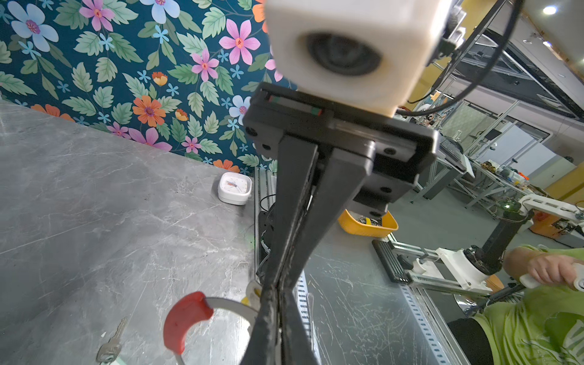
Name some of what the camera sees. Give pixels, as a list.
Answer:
- large C-shaped keyring [186,318]

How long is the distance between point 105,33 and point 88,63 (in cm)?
9.1

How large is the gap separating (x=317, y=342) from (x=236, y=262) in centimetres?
22.5

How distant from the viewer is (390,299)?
57.2cm

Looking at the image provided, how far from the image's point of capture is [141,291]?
34.8cm

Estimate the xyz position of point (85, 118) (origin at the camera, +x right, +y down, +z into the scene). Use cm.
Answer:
(-57.4, -18.2, 60.1)

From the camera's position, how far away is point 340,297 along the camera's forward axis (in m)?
0.51

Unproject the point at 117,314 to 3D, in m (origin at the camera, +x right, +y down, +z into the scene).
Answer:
(-0.251, 0.186, 0.314)

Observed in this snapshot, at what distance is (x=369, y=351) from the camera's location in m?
0.44

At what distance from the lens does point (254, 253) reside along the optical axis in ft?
1.63

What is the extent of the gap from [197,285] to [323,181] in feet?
1.27

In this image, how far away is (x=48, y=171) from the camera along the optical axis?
42.2cm

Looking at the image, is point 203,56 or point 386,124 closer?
point 386,124

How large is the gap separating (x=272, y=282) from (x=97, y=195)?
0.51m

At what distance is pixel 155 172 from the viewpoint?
1.783 ft

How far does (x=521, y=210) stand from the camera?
587mm

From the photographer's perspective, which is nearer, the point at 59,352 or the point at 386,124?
the point at 386,124

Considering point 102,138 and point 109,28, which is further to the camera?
point 102,138
